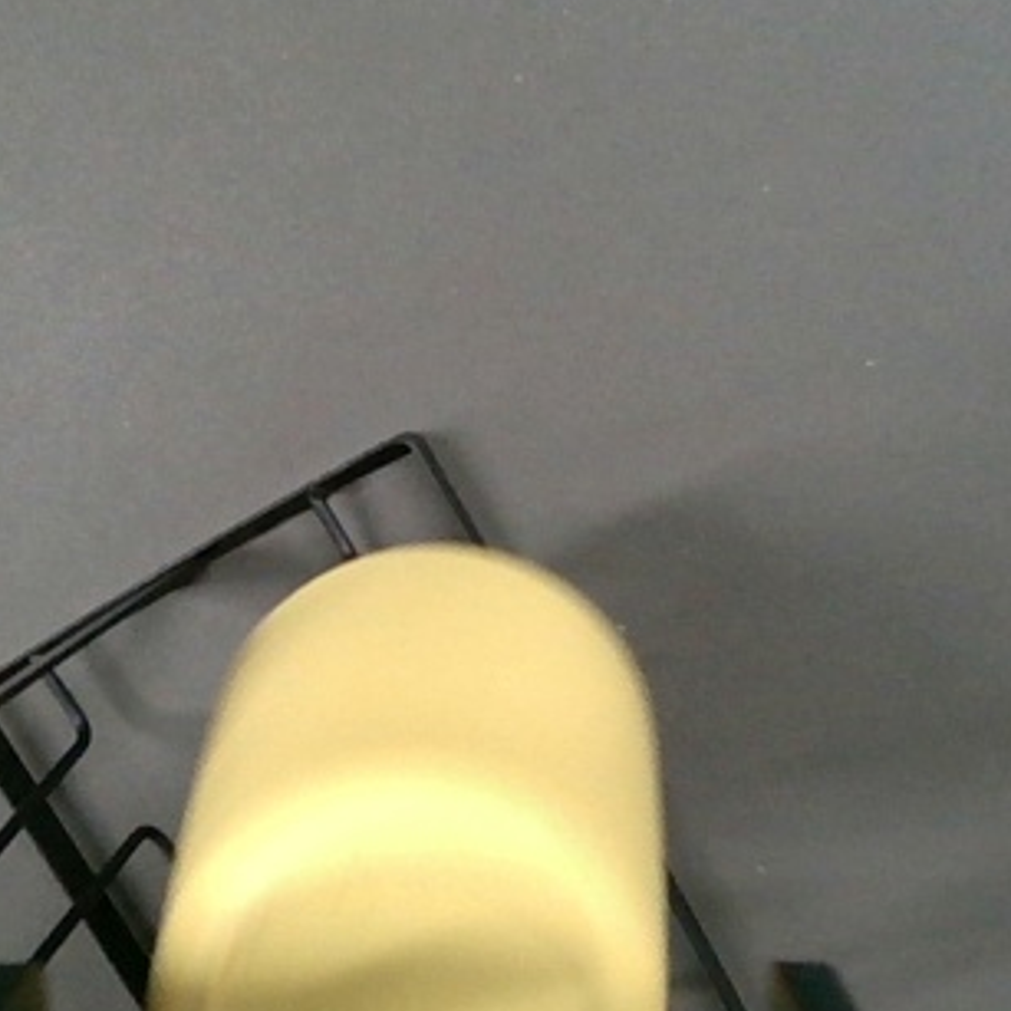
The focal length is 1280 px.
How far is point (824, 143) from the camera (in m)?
0.273
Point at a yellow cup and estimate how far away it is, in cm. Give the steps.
Location: (409, 986)
Opposite edges: (166, 902), (663, 902)
Apparent span = 663 - 166 = 497 px
True span ≈ 6.2 cm
Depth = focal length * true span / apparent span = 1280 * 6.2 / 497 = 16.0 cm
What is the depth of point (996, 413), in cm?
28.1
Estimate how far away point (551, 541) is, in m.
0.296
